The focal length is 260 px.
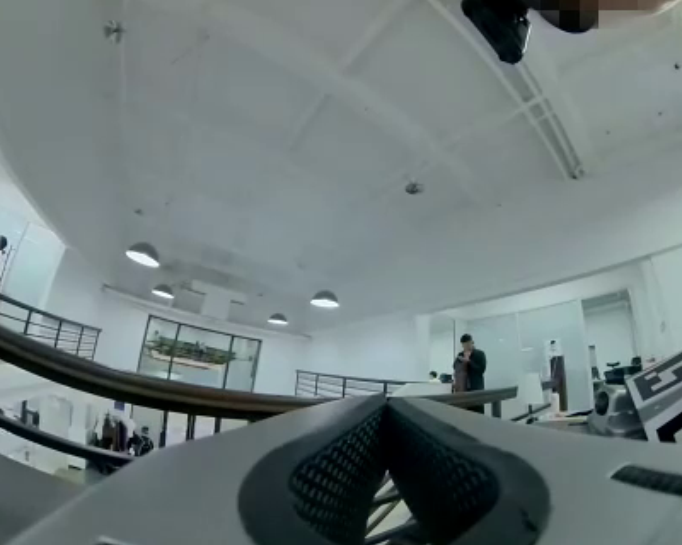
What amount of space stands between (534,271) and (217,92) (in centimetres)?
427.8

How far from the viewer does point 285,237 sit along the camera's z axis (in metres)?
5.108

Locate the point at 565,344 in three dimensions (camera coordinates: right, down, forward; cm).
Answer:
(380.6, 132.5, 334.0)

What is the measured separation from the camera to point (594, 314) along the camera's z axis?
469.3cm

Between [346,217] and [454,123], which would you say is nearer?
[454,123]

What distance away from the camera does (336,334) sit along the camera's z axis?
611.1 cm

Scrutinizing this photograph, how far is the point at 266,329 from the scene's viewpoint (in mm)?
6412

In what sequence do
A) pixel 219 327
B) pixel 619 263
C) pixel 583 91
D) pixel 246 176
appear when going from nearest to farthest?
pixel 583 91, pixel 619 263, pixel 246 176, pixel 219 327

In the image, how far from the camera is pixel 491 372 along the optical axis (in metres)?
4.348

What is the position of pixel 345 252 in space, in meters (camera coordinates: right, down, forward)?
(0.083, -0.411, 5.420)

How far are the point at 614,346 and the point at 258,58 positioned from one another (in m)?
8.796

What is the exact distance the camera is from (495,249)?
122.54 inches

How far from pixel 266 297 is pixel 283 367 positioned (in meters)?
1.861

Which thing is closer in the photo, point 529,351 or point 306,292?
point 529,351

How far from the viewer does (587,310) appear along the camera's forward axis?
15.926ft

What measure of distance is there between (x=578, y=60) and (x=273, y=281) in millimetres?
7065

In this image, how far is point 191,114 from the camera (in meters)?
2.751

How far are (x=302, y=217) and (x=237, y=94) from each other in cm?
223.7

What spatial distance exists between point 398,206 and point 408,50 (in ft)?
7.625

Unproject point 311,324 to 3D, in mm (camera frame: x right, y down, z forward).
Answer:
(-797, 1363, 6802)

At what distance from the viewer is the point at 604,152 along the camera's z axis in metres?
1.906

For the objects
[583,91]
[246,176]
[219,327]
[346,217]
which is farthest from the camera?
[219,327]

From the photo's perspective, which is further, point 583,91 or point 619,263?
point 619,263
